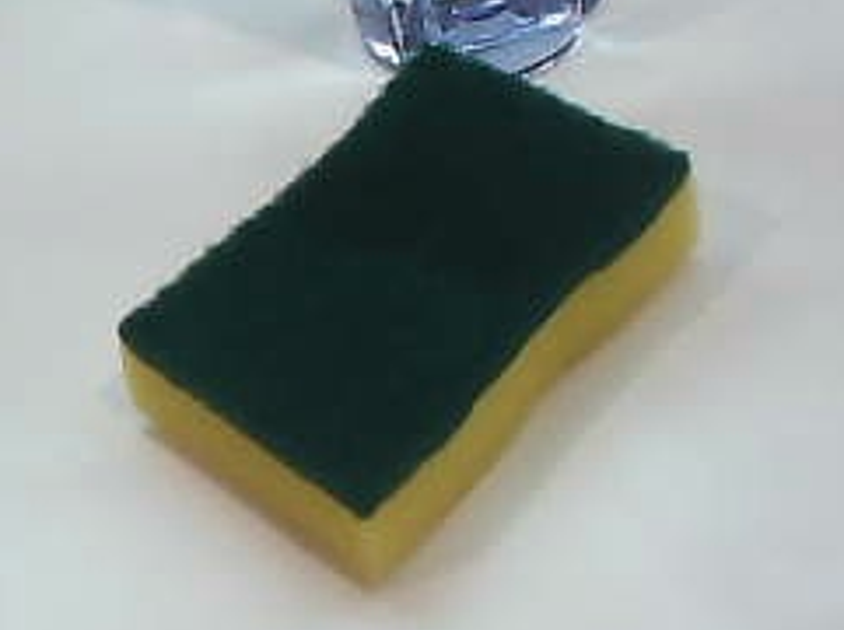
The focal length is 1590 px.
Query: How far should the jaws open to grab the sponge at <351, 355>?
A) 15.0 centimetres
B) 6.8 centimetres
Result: B
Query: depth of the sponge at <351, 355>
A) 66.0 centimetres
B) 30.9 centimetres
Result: B
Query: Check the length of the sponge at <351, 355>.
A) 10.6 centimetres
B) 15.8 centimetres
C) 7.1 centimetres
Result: A
